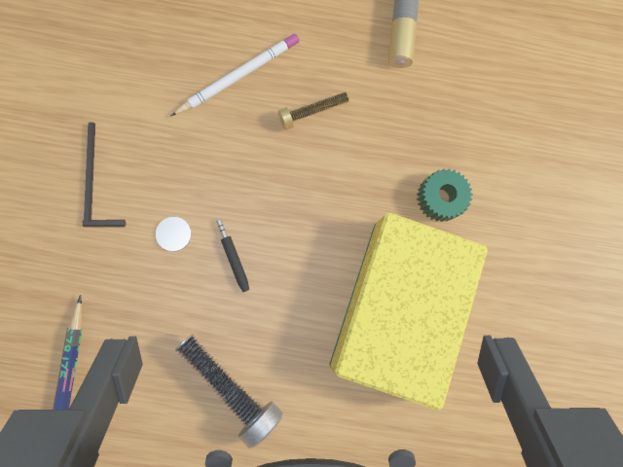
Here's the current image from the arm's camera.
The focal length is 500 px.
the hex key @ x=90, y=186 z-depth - 349 mm
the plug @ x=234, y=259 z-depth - 345 mm
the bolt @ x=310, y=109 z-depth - 361 mm
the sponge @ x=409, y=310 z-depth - 316 mm
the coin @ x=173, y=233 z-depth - 350 mm
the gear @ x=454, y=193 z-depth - 358 mm
